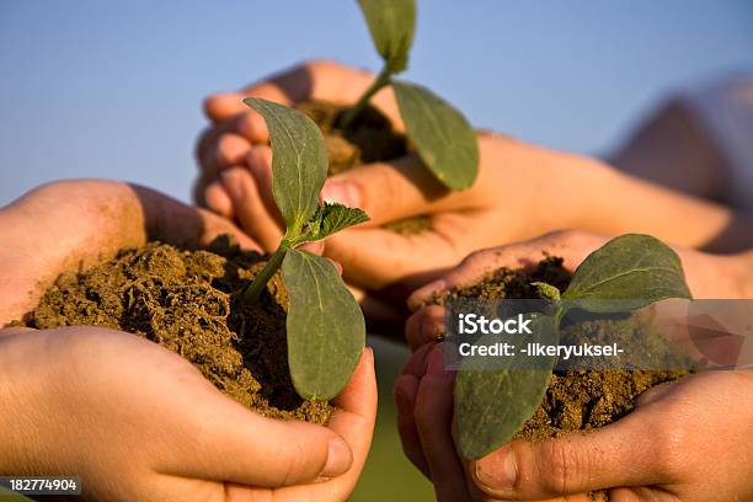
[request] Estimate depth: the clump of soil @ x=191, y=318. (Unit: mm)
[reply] 416 millimetres
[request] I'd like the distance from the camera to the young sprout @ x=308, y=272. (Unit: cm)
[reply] 40.7 centimetres
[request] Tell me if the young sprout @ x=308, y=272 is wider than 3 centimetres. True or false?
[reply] true
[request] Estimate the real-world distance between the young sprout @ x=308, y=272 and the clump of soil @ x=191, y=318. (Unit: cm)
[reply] 4.5 centimetres
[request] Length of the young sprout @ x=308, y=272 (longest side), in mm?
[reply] 99 millimetres
